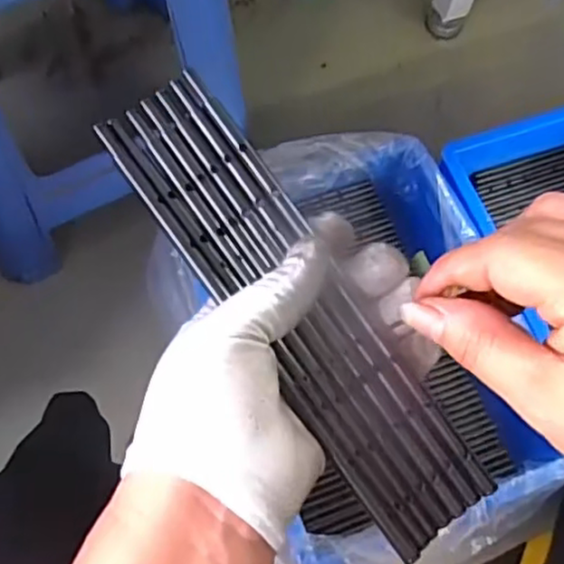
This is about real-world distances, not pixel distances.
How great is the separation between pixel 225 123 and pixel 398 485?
0.173 m

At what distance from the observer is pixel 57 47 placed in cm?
98.8

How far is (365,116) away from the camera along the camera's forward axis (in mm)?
957

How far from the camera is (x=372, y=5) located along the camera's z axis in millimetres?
1046

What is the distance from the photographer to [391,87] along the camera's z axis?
38.62 inches

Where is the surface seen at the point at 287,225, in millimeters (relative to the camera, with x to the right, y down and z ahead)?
(2, -25, 299)

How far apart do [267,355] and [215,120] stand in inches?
4.31

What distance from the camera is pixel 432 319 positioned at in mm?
257

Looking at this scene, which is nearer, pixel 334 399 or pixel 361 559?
pixel 334 399

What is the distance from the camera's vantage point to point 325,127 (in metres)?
0.938

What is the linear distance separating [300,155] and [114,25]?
45.6 cm

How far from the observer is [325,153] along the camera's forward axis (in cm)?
77.7

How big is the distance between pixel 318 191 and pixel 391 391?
0.510m

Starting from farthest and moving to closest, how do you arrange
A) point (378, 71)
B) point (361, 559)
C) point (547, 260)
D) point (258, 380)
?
point (378, 71)
point (361, 559)
point (258, 380)
point (547, 260)

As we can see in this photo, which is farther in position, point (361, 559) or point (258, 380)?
point (361, 559)

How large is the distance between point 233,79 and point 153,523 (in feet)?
1.937

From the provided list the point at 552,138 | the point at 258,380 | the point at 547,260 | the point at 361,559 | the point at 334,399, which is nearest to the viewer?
the point at 547,260

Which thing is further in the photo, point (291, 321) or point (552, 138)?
point (552, 138)

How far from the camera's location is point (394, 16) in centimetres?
103.6

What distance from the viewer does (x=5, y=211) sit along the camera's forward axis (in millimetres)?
717

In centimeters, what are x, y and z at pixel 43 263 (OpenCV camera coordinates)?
(-28.4, -2.2, 81.1)

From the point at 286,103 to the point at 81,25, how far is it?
312 mm

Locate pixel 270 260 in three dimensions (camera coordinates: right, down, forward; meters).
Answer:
(-0.005, -0.009, 0.298)
